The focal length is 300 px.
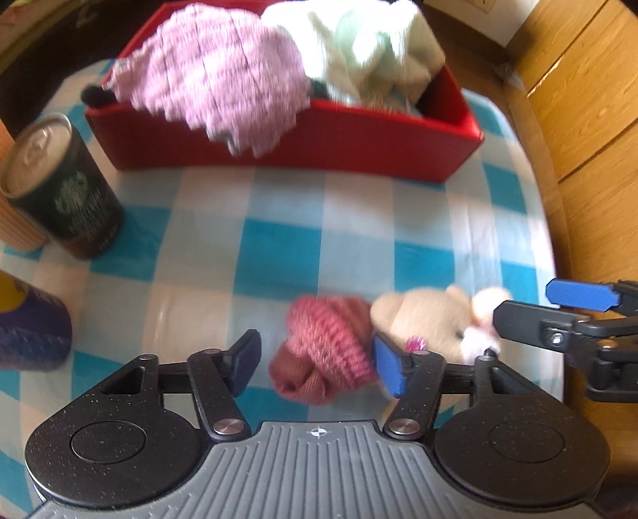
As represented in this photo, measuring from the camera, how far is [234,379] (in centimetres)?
9.7

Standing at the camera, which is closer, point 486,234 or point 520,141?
point 486,234

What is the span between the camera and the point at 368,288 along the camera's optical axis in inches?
8.09

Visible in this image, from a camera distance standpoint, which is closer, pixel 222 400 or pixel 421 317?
pixel 222 400

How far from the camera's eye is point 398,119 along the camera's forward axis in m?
0.169

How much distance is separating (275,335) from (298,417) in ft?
0.180

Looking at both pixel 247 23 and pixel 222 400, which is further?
pixel 247 23

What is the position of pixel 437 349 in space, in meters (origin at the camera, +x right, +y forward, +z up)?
(0.065, 0.150, -0.043)

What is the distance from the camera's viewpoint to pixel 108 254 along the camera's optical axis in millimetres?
174

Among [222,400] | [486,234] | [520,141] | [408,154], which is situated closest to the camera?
[222,400]

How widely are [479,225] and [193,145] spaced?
0.244 m

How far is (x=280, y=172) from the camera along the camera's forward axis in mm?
220

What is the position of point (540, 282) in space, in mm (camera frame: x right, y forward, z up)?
(225, 241, -13)

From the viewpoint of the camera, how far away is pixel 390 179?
0.780 ft

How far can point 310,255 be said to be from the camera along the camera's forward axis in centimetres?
20.4

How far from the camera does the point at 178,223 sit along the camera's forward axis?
19.2 cm

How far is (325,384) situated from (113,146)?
0.208m

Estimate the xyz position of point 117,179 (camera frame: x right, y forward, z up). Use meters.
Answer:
(-0.159, 0.191, 0.072)

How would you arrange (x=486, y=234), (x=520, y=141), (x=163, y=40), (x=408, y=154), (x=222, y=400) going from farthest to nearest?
(x=520, y=141) → (x=486, y=234) → (x=408, y=154) → (x=163, y=40) → (x=222, y=400)

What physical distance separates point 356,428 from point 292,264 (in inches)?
5.81

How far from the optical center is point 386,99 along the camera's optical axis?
0.211m

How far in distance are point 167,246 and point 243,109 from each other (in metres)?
0.105

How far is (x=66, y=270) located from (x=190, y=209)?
10.8cm
